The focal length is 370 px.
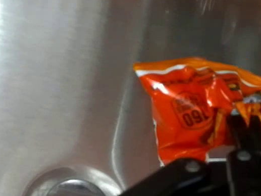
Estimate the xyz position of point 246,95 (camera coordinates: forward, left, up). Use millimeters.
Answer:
(165, -53, 1)

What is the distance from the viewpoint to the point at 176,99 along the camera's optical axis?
16.9 cm

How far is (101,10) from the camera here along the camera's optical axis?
0.22 metres

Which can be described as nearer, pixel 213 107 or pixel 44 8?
pixel 213 107

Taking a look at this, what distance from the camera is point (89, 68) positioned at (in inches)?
8.81

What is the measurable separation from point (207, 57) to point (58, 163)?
11.4 centimetres

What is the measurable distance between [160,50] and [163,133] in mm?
65

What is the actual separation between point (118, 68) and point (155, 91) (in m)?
0.06

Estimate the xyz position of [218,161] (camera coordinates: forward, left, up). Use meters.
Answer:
(0.130, -0.032, -0.023)

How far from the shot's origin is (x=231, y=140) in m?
0.15

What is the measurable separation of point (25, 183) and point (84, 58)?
0.09 m

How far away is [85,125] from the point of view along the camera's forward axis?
232 millimetres

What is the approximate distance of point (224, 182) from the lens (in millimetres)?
117

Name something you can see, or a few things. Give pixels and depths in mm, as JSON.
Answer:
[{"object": "snack packet", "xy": [178, 120], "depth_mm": 168}]

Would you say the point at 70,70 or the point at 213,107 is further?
the point at 70,70

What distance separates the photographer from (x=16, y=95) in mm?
232

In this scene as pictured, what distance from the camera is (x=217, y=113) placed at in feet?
0.54
